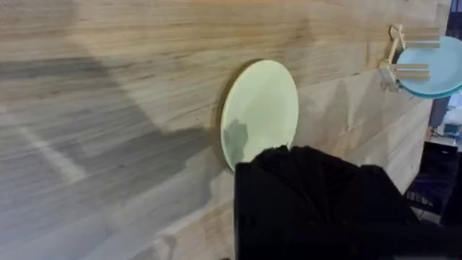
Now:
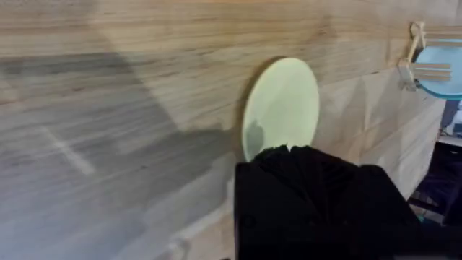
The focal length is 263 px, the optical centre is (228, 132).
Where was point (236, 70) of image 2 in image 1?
[213, 72]
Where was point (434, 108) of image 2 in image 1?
[420, 108]
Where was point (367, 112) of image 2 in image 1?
[350, 112]
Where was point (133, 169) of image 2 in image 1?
[112, 168]
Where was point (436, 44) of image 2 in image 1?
[415, 45]
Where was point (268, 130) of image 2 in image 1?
[251, 130]
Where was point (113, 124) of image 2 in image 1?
[91, 125]
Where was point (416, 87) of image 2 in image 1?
[399, 87]
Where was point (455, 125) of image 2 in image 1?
[446, 125]
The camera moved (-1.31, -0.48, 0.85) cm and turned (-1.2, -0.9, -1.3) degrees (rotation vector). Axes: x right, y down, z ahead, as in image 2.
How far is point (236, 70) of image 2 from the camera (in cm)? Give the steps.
Same point in image 1: (213, 72)
Lens distortion: small
With the camera's turn undone = (213, 72) rotated by (1.2, 0.9, 1.3) degrees = (219, 66)
Shift in x = 219 - 236 = -17 px
Pixels from centre = 219 - 228 = -9 px
Depth = (focal length × move right - pixels from centre × move ahead) / shift = (263 × (-1.31) - (-9) × 0.85) / (-17) = (-344.53 - (-7.65)) / (-17) = -336.88 / (-17) = 19.8 cm
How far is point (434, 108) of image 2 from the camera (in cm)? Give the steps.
Same point in image 1: (420, 108)
Lens distortion: small
With the camera's turn undone = (420, 108) rotated by (1.2, 0.9, 1.3) degrees = (427, 107)
Shift in x = 427 - 434 = -7 px, too small to triangulate
Estimated depth ≈ 80.1 cm
